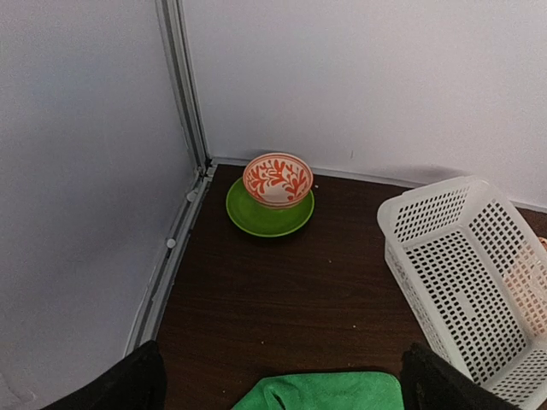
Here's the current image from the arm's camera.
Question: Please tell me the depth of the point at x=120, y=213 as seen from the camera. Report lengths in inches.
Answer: Depth: 14.2 inches.

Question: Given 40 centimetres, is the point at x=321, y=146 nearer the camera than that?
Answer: Nope

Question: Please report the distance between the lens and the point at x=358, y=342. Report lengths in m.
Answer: The point at x=358, y=342 sits about 0.364 metres away.

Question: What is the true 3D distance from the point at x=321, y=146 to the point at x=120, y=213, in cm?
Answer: About 37.6 centimetres apart.

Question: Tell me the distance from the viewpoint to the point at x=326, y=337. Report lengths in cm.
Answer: 36.8 centimetres from the camera.

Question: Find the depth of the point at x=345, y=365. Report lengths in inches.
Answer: It's about 13.5 inches away.

